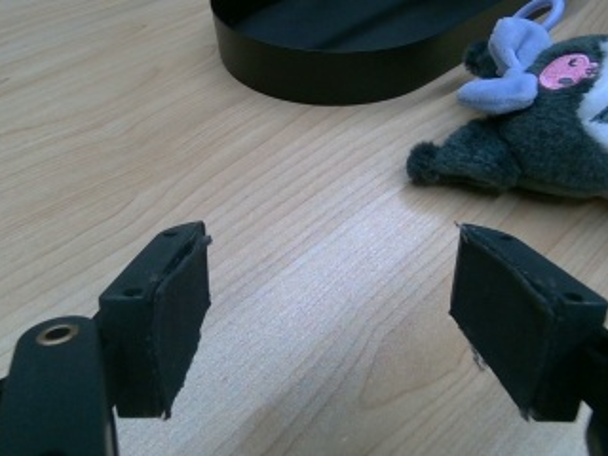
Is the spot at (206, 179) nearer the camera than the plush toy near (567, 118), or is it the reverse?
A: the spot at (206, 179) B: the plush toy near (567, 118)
B
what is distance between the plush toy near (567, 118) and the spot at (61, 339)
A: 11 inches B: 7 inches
B
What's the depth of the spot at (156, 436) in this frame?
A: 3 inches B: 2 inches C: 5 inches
C
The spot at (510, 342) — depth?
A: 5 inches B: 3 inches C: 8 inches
B
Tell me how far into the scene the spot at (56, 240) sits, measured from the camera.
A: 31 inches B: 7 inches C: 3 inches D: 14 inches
B
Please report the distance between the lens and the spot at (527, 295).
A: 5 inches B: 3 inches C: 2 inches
B
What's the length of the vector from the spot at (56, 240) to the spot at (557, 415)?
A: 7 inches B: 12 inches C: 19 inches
A
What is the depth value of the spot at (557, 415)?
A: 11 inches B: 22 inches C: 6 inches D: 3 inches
D
